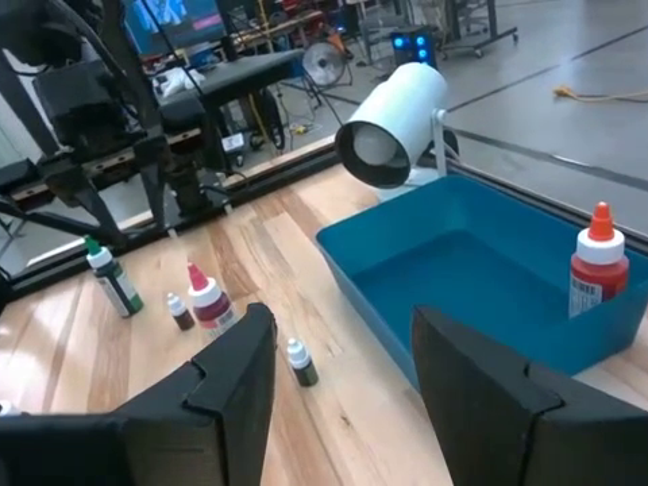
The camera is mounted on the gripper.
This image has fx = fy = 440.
Would pulling the bottle seen at 600,261 to the right bring it closer to the centre of the photo? -> no
Should a person facing the camera turn right to look at the bottle seen at 600,261? -> no
To tow the blue tray seen at 452,249 further from the centre of the photo, which side of it should the rope be tied to, right or left? -> right
